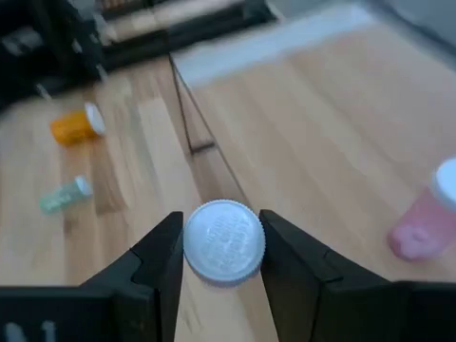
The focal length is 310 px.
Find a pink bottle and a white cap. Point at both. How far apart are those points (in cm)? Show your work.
Pink bottle: pixel (448, 209), depth ≈ 12.3 cm
White cap: pixel (223, 229), depth ≈ 9.7 cm
Offset in the image plane ≈ 9.4 cm
Depth offset = 12.3 - 9.7 = 2.6 cm
Straight-line distance = √(offset in the image plane² + depth offset²) = √(9.4² + 2.6²) = 9.8 cm
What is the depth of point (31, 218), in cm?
40.0
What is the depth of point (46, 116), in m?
0.516
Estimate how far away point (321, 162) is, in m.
0.209
